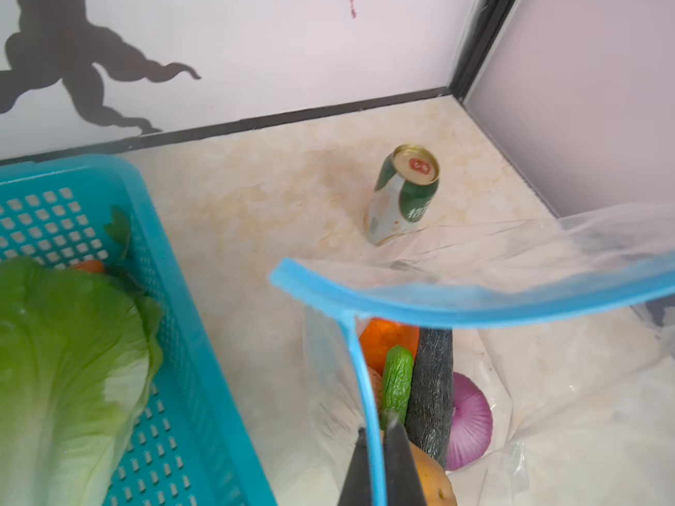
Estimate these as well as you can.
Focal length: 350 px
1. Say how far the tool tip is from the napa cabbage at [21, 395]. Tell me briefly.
239 millimetres away.
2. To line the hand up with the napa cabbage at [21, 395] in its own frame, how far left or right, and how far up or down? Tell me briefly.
It's 209 millimetres left and 76 millimetres down.
